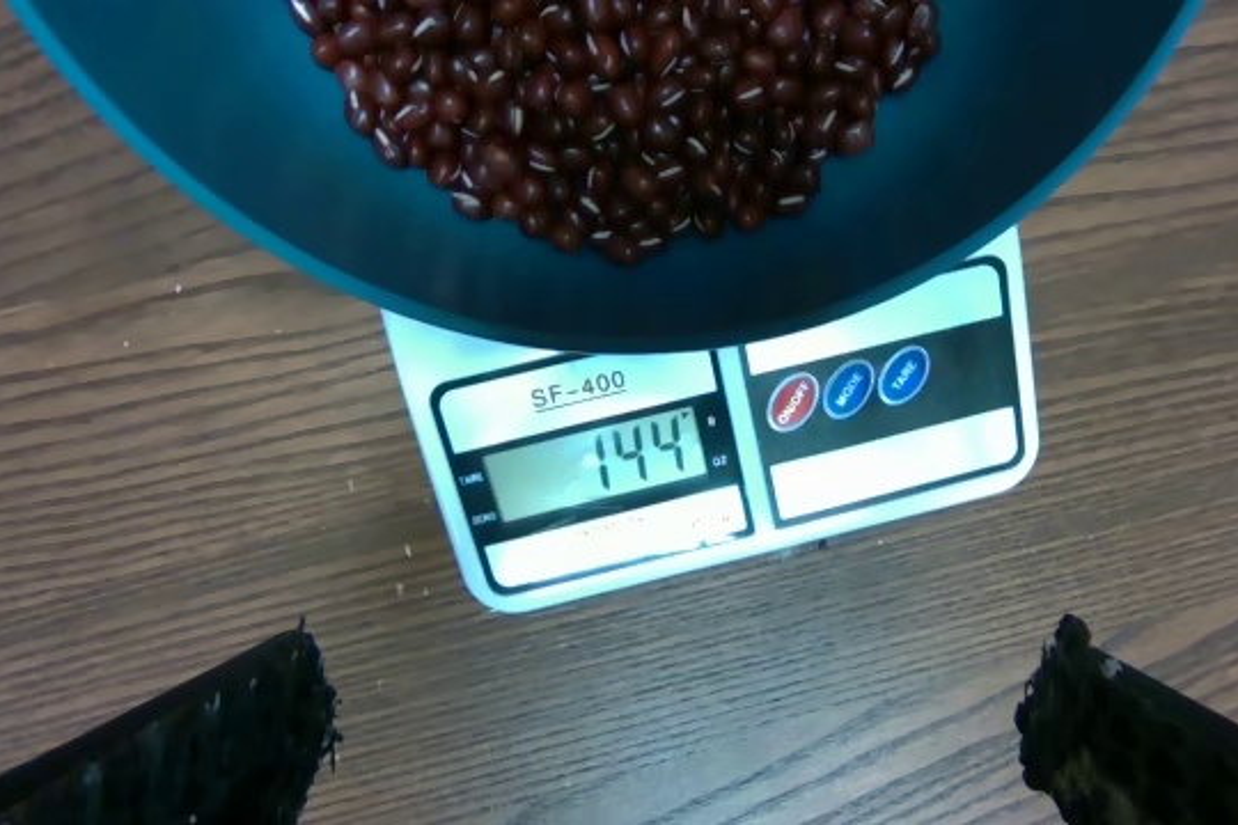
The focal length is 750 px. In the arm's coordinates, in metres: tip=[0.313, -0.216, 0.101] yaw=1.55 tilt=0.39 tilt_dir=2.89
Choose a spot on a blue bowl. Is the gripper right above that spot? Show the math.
Blue bowl: at (196, 69)
Spot straight below the gripper: (658, 518)
Offset right in the picture: about -0.071 m
Offset up in the picture: about 0.083 m
Picture right, in the arm's axes = (cos(yaw), sin(yaw)) = (cos(1.55), sin(1.55)) = (0.021, 1.000)
Picture up, in the arm's axes = (-sin(yaw), cos(yaw)) = (-1.000, 0.021)
Move = offset right * picture right + offset up * picture up = -0.071 * (0.021, 1.000) + 0.083 * (-1.000, 0.021) = (-0.084, -0.069) m
New position = tip + move = (0.313, -0.216) + (-0.084, -0.069) = (0.229, -0.285) m
Length of the move = sqrt((-0.084)^2 + (-0.069)^2) = 0.109 m
Lined up (within 0.02 m)? 0.109 >= 0.02, so no
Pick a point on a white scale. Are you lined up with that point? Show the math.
White scale: at (633, 468)
Spot straight below the gripper: (658, 518)
Offset right in the picture: about -0.006 m
Offset up in the picture: about 0.013 m
Picture right, in the arm's axes = (cos(yaw), sin(yaw)) = (cos(1.55), sin(1.55)) = (0.021, 1.000)
Picture up, in the arm's axes = (-sin(yaw), cos(yaw)) = (-1.000, 0.021)
Move = offset right * picture right + offset up * picture up = -0.006 * (0.021, 1.000) + 0.013 * (-1.000, 0.021) = (-0.013, -0.006) m
New position = tip + move = (0.313, -0.216) + (-0.013, -0.006) = (0.300, -0.222) m
Length of the move = sqrt((-0.013)^2 + (-0.006)^2) = 0.014 m
Lined up (within 0.02 m)? 0.014 < 0.02, so yes
